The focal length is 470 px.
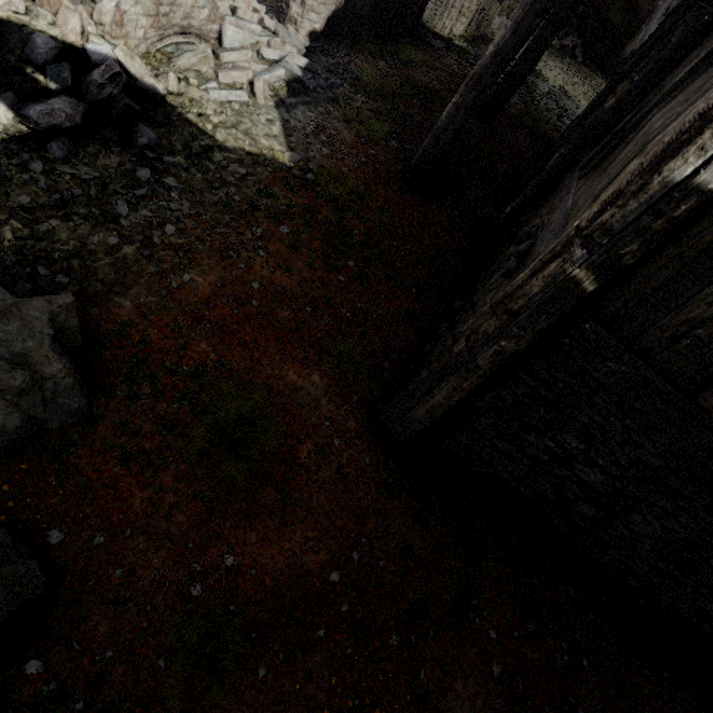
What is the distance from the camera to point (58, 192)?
6.21 metres

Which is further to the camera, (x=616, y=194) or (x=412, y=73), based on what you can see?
(x=412, y=73)

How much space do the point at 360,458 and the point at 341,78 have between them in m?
8.74

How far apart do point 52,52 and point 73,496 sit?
20.3 feet

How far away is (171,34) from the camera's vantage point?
27.4 feet

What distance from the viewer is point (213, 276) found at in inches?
251

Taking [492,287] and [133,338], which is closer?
[133,338]

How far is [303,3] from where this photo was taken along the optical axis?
10.4 metres

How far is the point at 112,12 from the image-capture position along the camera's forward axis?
767 cm

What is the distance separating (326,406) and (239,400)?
117 centimetres

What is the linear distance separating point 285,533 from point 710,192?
15.4 feet

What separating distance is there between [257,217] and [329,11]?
6.91 meters

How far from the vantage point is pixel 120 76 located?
693cm

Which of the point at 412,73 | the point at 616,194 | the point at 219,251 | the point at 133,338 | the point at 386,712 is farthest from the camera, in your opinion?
the point at 412,73

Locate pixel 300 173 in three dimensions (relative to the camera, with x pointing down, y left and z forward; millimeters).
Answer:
(-3048, 941, 8200)

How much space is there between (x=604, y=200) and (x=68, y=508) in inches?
210

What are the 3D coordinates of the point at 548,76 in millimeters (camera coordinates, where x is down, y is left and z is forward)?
(-10031, -6928, 17726)

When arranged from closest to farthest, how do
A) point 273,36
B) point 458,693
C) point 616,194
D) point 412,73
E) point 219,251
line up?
point 616,194
point 458,693
point 219,251
point 273,36
point 412,73

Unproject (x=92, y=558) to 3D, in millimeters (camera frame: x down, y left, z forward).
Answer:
(1839, 2387, 4170)

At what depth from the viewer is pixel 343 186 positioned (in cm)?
827

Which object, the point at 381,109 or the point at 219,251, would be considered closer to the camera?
the point at 219,251

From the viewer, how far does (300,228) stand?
24.8ft

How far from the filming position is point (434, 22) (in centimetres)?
1572
